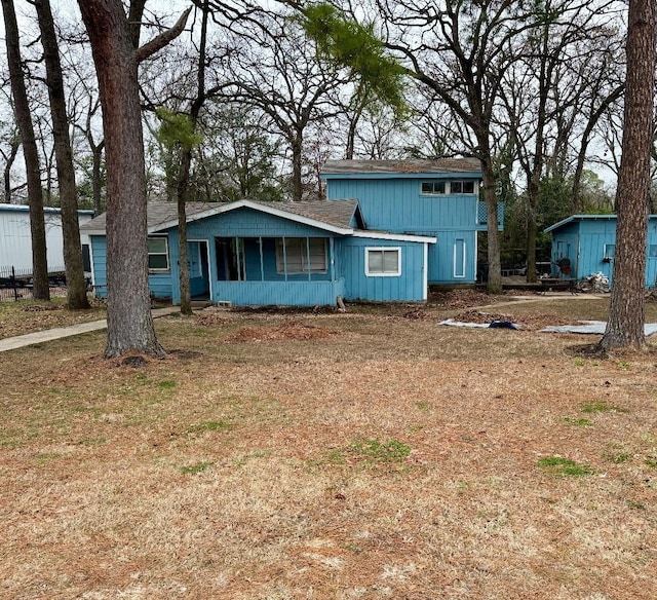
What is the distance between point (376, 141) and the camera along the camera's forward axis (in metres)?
29.8

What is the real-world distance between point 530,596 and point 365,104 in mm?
7746

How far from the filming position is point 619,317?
7461mm

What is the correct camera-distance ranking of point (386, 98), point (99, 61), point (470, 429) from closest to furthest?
point (470, 429)
point (99, 61)
point (386, 98)

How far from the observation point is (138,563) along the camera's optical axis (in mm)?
2557

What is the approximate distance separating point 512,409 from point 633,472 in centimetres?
151

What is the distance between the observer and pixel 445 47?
16.7m

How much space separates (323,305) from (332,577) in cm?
1188

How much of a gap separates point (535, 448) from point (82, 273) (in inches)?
501

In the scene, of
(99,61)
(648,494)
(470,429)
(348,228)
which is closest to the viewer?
(648,494)

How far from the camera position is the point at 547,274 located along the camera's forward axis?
2322cm

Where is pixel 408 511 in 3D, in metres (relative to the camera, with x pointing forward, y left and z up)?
(3.04, -0.51, -1.35)

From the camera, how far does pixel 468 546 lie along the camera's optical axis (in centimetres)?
266

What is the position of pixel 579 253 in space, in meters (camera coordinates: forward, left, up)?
(19.55, -10.31, 1.92)

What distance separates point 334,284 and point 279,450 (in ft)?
33.7

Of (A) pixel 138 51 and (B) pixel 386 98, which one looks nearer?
(A) pixel 138 51

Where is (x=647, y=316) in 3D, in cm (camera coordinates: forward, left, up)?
(1246, -834, -44)

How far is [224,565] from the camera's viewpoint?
8.26 ft

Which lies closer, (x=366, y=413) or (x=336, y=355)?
(x=366, y=413)

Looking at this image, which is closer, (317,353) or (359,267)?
(317,353)

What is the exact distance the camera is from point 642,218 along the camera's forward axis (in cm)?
718

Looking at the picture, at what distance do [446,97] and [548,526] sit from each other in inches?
653

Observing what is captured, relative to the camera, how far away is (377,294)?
15648 millimetres
